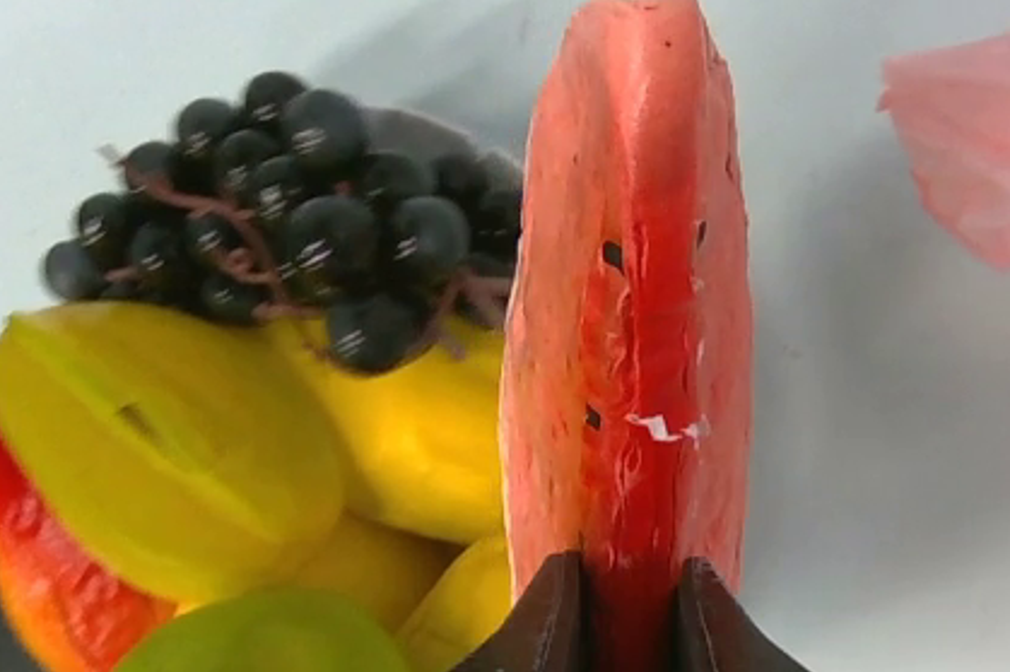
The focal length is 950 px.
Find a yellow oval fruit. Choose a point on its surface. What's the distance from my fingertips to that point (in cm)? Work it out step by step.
Where the fingertips would meet: pixel (632, 573), depth ≈ 14.9 cm
Yellow oval fruit: pixel (172, 437), depth ≈ 21.0 cm
Forward = object depth - fingertip depth = 21.0 - 14.9 = 6.1 cm
Right of the fingertips ≈ -10.4 cm
Down from the fingertips ≈ -2.3 cm
Straight-line distance = sqrt(forward^2 + right^2 + down^2) = sqrt(6.1^2 + (-10.4)^2 + (-2.3)^2) = 12.3 cm
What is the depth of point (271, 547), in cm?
21.7
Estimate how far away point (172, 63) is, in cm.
30.6
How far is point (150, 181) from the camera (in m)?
0.23
